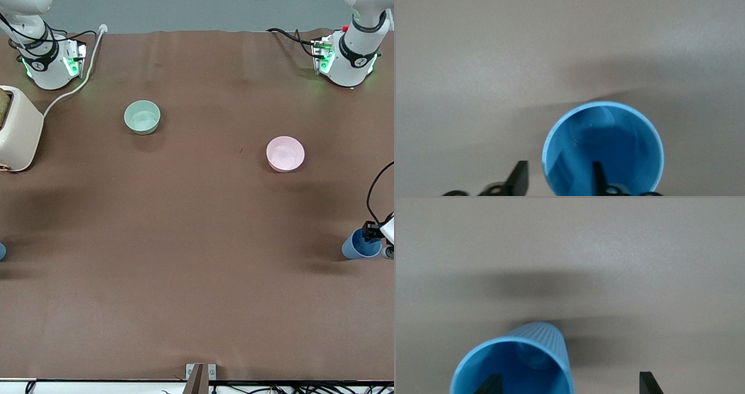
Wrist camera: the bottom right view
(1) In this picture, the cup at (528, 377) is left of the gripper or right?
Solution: Left
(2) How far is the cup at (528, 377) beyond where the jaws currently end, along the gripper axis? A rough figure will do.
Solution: 7 cm
